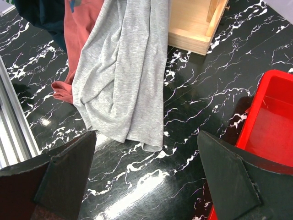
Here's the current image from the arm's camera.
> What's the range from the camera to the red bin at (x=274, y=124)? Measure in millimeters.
381 mm or so.
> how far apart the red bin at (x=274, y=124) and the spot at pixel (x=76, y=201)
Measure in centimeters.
Around 41.7 cm, point to point.
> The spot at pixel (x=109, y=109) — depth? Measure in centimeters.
Looks like 40.2 cm.
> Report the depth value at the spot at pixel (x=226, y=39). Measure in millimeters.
Estimated at 457 mm.
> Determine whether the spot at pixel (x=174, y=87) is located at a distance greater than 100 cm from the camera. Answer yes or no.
no
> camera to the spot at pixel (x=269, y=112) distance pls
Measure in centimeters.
Estimated at 38.8 cm.
